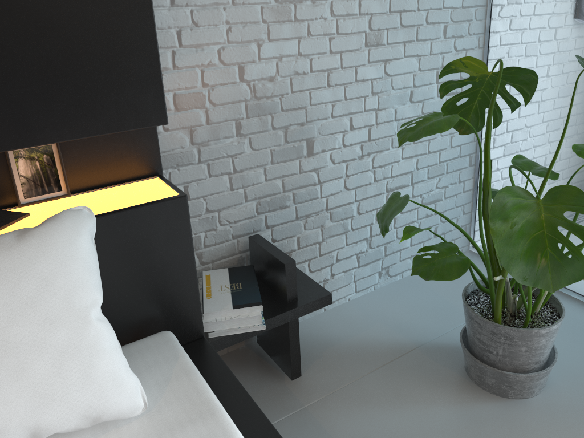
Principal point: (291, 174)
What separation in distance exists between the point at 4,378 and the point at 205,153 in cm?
89

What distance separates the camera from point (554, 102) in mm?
2012

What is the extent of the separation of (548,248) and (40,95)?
1171mm

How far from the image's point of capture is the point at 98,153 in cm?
138

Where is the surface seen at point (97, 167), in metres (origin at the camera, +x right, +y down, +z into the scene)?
(-0.53, -0.02, 1.38)

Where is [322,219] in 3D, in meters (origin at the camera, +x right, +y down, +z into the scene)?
(0.12, 0.18, 1.97)

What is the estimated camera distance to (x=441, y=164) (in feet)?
7.44

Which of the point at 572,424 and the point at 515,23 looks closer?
the point at 572,424

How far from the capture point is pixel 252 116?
1689mm

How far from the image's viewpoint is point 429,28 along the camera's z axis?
2.02 metres

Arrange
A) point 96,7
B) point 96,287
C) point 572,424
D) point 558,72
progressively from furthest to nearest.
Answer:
point 558,72, point 572,424, point 96,7, point 96,287

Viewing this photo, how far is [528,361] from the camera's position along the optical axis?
1.55 meters

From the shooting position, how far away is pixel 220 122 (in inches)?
64.2

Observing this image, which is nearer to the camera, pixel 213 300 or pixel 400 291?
pixel 213 300

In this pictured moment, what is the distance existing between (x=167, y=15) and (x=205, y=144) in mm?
405

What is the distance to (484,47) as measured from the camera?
223 centimetres

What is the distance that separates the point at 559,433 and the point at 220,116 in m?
1.39

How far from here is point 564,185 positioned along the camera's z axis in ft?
3.54

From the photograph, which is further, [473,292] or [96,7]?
[473,292]

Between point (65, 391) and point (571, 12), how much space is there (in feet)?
6.61

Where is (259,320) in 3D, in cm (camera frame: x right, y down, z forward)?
(-10, 44, 151)

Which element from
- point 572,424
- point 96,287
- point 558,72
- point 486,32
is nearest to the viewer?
point 96,287

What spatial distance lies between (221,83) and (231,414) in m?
0.95
